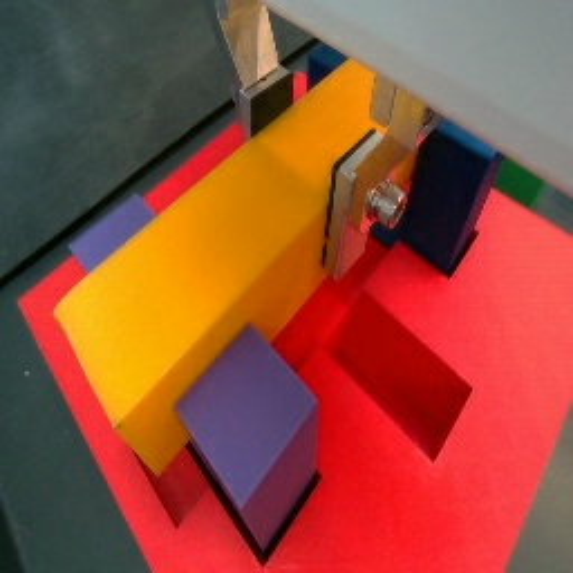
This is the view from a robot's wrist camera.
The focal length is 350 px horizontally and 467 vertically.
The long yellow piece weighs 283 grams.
Query: Which is closer: the purple block at [251, 426], the spot at pixel [104, 184]?
Result: purple block at [251, 426]
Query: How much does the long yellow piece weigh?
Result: It weighs 283 grams.
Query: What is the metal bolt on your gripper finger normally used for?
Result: It is normally used to fasten parts together.
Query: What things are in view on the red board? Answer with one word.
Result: Blocks
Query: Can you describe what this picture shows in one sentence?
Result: My gripper is holding a long yellow block above a red board with cut-out slots, with purple and dark blue blocks around it.
